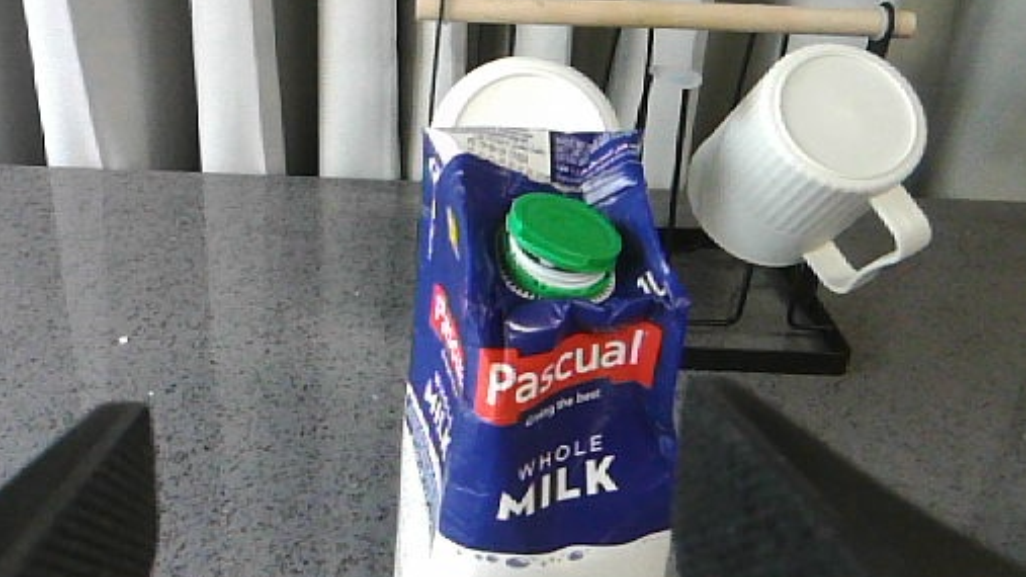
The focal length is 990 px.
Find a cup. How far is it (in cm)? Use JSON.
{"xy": [820, 148], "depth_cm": 43.7}
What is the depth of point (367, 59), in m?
0.65
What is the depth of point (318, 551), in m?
0.40
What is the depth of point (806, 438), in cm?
9.5
